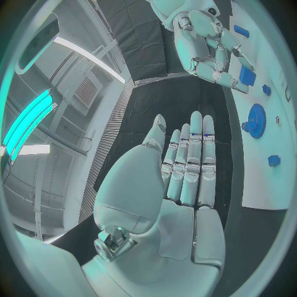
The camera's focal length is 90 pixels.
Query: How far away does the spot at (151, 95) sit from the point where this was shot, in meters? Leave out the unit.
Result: 1.066
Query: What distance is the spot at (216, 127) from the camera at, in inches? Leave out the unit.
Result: 23.8
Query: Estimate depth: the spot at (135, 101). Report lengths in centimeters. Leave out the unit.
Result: 118.3
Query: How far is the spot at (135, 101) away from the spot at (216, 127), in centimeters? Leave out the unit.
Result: 109.6
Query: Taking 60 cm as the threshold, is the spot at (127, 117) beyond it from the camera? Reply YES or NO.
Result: YES
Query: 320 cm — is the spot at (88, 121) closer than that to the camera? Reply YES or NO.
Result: YES
